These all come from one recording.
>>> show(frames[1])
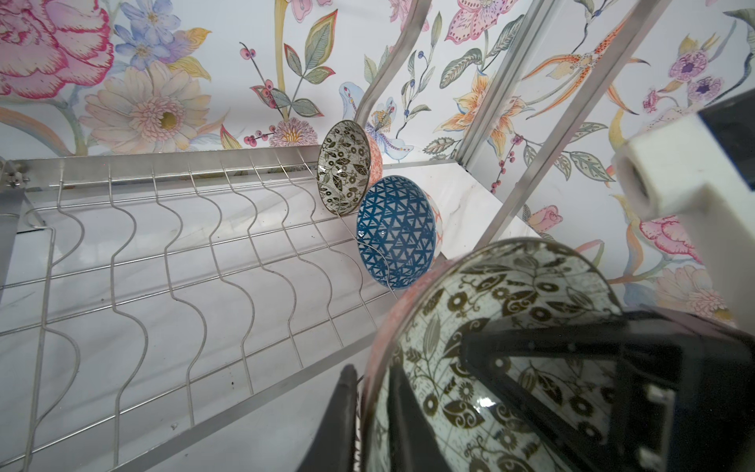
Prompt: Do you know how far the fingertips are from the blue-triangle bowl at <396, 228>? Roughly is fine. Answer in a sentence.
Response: The gap from the gripper tips to the blue-triangle bowl at <396, 228> is around 216 mm.

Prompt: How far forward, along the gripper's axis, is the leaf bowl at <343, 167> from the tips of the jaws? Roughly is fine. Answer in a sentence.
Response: In the gripper's forward direction, the gap from the tips to the leaf bowl at <343, 167> measures 345 mm.

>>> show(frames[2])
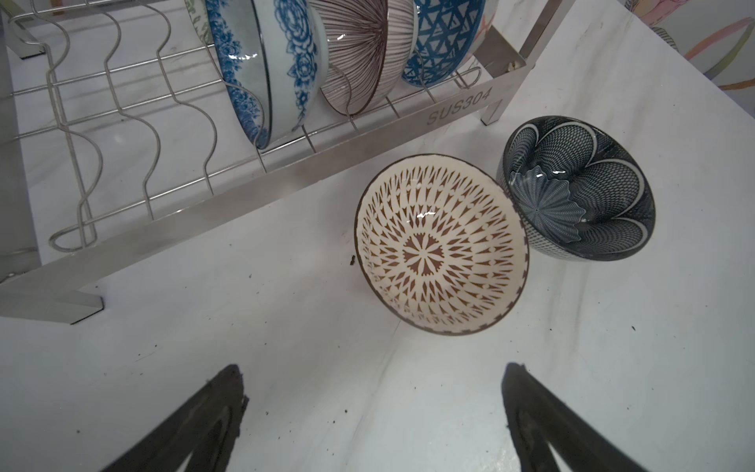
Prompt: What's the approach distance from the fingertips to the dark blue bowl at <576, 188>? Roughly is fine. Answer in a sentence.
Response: To be level with the dark blue bowl at <576, 188>, the gripper must still advance 162 mm.

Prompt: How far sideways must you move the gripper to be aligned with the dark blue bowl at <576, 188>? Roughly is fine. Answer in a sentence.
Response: For the fingers to line up with the dark blue bowl at <576, 188>, the hand should shift 183 mm right.

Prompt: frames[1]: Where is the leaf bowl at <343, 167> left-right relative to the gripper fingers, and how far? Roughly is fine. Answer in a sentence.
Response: To line the gripper up with the leaf bowl at <343, 167>, it needs to move 42 mm left.

